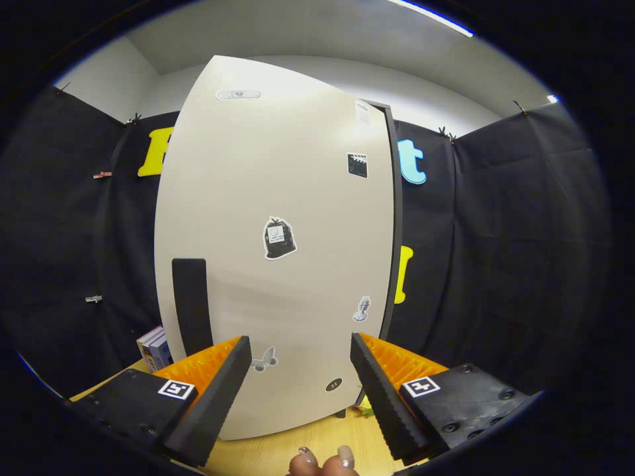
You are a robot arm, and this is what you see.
> The surface at (432,110) is how far from the surface at (457,235)? (in inches) Number only.
36.2
> The surface at (422,137) is how far from the surface at (147,300)? (in inches) Number only.
62.4
> The surface at (147,223) is how far from the surface at (441,229)? (in inches) Number only.
52.5
> For this image, determine the depth of the surface at (441,229). (in inches) Number only.
38.2
> what is distance of the surface at (457,235) to the camera
(in inches) Number only.
38.0
> what depth is the surface at (147,300) at
(in inches) Number only.
24.9
